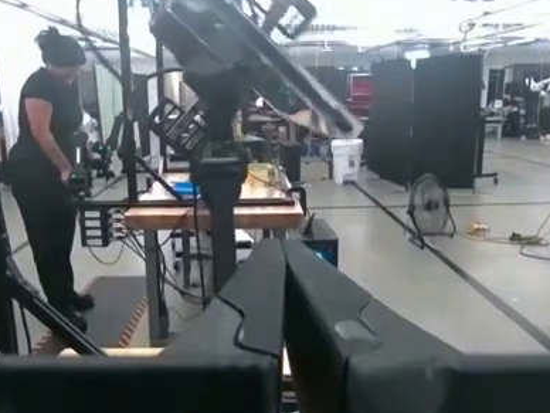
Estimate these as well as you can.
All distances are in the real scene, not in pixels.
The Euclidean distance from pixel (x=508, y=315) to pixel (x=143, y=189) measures 2.30 meters.
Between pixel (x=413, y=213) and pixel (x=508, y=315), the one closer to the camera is pixel (x=508, y=315).
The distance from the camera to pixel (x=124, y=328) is 2.57 meters.
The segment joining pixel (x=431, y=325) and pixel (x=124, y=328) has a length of 1.79 meters.
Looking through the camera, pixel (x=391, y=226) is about 4.59 meters away.
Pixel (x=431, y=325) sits 2.79 meters from the camera.
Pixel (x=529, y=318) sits 2.87 meters from the camera.
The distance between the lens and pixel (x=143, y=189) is 2.35 meters.
